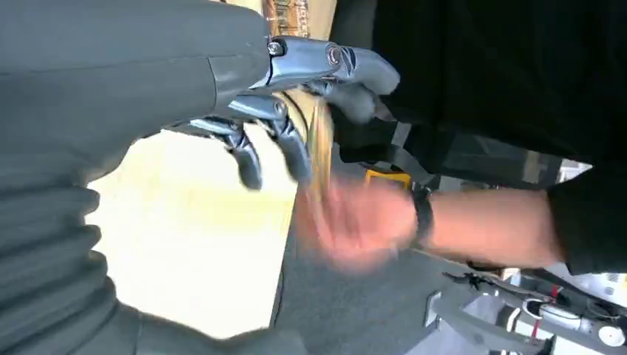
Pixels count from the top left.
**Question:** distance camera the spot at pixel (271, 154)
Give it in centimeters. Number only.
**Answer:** 46.3

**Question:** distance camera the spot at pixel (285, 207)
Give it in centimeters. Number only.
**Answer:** 49.2

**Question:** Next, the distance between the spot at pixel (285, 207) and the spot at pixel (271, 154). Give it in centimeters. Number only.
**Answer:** 8.6

